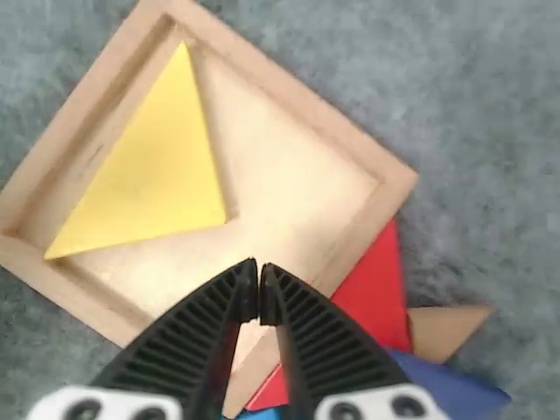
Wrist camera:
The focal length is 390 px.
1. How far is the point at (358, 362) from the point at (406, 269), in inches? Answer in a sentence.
The distance from the point at (358, 362) to the point at (406, 269) is 3.4 in.
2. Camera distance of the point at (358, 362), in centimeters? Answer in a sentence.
The estimated depth of the point at (358, 362) from the camera is 8.6 cm.
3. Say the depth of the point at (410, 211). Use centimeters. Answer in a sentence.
The point at (410, 211) has a depth from the camera of 16.5 cm.
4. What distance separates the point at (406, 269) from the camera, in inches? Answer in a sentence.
The point at (406, 269) has a depth from the camera of 6.5 in.
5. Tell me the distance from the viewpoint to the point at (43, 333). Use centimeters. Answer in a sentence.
The depth of the point at (43, 333) is 15.9 cm.
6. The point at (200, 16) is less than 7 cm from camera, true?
no
